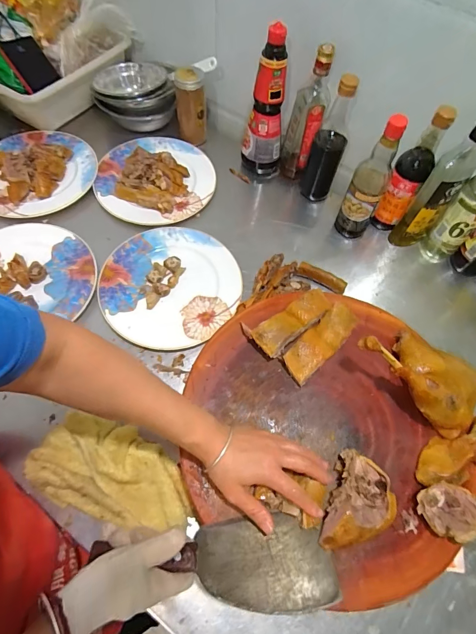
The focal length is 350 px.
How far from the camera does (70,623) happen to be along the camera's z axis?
1.059 ft

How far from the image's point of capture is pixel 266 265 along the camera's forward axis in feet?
2.17

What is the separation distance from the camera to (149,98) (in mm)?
751

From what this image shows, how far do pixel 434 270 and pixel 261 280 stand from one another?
39.0cm

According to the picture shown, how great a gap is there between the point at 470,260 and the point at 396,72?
1.176 feet

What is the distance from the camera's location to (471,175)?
58.6cm

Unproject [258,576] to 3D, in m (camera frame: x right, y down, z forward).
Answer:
(0.022, 0.284, 0.378)

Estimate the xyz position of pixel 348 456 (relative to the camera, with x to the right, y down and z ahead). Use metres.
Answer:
(0.141, 0.178, 0.441)

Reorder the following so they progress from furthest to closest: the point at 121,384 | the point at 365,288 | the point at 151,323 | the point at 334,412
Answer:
the point at 365,288, the point at 151,323, the point at 334,412, the point at 121,384

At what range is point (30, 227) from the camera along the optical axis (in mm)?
668

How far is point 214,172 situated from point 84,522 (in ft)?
2.29

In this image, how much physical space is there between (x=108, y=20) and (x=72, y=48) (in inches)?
4.16

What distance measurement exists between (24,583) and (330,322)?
49.4 cm

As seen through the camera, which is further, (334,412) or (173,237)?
(173,237)

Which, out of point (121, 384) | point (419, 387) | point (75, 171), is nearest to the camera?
point (121, 384)

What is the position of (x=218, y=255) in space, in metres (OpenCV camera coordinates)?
(-0.038, -0.120, 0.677)

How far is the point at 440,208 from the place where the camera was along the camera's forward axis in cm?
64.0

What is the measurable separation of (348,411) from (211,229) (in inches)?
18.01

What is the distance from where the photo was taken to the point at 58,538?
0.47 meters

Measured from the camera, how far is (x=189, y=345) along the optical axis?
590 mm

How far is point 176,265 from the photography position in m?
0.65

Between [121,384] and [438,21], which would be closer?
[121,384]
